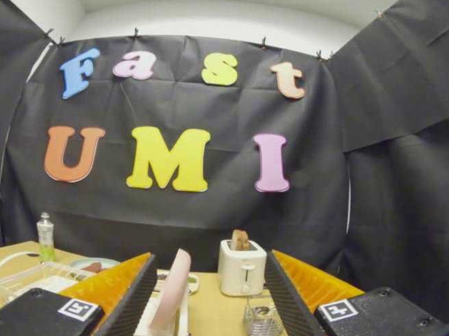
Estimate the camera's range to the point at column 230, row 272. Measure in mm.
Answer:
524 millimetres
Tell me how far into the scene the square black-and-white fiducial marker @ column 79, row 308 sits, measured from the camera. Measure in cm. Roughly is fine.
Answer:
5 centimetres
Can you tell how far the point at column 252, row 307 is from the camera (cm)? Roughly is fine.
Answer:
34 centimetres
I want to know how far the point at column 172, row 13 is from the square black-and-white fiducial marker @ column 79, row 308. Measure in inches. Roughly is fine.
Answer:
68 inches
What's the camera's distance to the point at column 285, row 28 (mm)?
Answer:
1252 millimetres
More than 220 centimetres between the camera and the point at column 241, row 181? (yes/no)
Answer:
no
